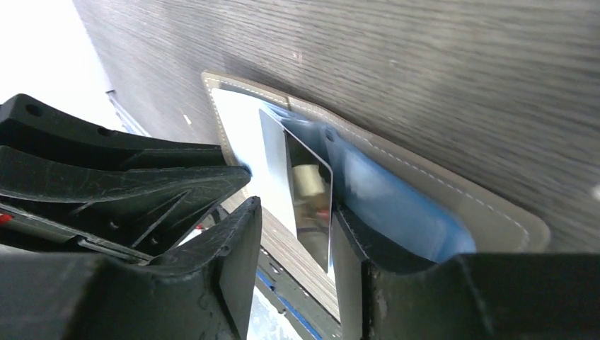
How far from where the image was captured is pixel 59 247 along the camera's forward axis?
0.160m

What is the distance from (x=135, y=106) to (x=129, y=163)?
0.311 m

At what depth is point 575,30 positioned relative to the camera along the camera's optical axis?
60 millimetres

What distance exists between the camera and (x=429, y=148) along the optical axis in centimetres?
9.9

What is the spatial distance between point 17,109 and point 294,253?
186 millimetres

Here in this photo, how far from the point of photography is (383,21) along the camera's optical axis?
9.0 cm

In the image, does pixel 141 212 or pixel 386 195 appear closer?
pixel 386 195

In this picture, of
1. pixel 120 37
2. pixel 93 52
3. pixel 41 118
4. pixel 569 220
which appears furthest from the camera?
pixel 93 52

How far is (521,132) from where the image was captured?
7.6 cm

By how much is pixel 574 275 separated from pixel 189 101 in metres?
0.259

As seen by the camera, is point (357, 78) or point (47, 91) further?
point (47, 91)

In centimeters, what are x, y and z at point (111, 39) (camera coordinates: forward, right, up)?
(35.7, -22.5, 15.6)

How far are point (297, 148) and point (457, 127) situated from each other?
0.221ft

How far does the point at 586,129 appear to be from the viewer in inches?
2.60

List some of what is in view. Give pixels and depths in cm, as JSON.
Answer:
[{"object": "card", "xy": [308, 199], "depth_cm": 14.7}]

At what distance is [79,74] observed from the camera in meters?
0.519

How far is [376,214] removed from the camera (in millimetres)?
120

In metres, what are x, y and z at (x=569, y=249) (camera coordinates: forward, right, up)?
(0.080, 0.071, -0.021)
